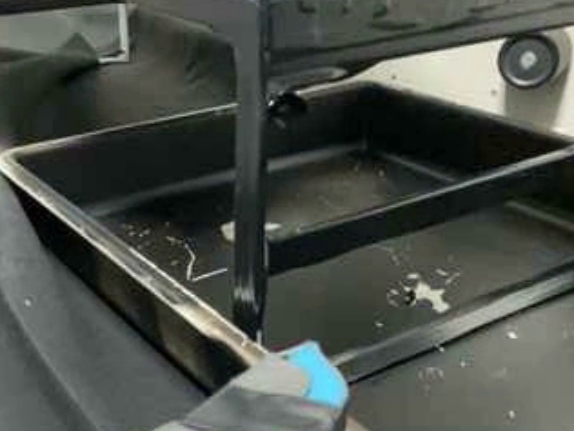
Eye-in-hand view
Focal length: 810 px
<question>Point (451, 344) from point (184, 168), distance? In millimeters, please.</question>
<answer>219 mm</answer>
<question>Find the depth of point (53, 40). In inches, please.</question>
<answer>33.0 in</answer>
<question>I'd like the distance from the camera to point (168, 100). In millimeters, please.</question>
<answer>708 mm</answer>
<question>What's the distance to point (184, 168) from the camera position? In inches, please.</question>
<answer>20.0 in</answer>
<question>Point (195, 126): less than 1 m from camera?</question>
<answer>yes</answer>
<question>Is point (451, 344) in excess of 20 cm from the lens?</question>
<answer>yes</answer>
